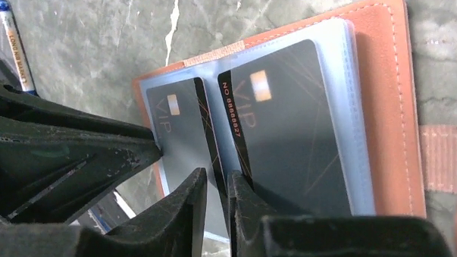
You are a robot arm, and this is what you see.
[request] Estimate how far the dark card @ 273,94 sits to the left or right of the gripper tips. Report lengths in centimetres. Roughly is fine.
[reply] right by 2
